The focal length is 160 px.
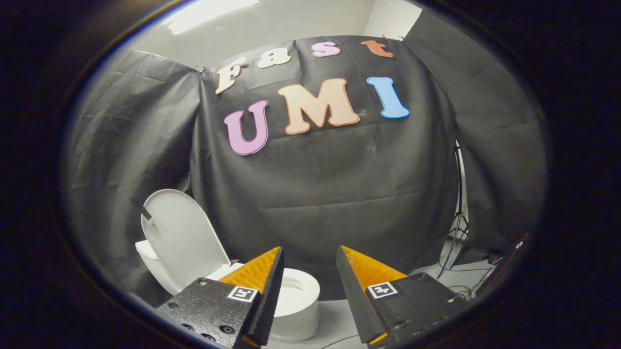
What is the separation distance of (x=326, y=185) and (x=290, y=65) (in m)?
0.853

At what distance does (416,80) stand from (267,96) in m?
0.851

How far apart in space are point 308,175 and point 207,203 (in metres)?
0.653

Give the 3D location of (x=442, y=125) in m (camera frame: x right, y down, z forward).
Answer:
(0.672, -0.293, 0.569)

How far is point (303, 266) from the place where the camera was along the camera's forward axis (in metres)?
0.694

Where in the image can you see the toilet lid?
(183,237)

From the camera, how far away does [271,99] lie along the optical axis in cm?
75.7

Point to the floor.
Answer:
(337, 317)

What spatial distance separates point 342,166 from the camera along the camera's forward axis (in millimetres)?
669

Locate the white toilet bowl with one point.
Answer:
[300, 297]

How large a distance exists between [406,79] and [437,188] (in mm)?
688

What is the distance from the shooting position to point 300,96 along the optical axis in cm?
71.9

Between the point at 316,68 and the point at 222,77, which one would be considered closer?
the point at 316,68

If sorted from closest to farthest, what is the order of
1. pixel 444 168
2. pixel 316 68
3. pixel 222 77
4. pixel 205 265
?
pixel 205 265
pixel 444 168
pixel 316 68
pixel 222 77

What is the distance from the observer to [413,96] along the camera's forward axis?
0.592 metres

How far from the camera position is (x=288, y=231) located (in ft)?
2.339

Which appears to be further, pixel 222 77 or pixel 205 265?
pixel 222 77

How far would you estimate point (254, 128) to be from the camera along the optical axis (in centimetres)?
77.2

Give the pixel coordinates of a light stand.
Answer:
(460, 202)

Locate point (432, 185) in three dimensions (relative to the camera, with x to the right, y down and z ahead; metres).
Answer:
(0.564, 0.059, 0.585)

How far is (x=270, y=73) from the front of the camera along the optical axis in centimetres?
77.6
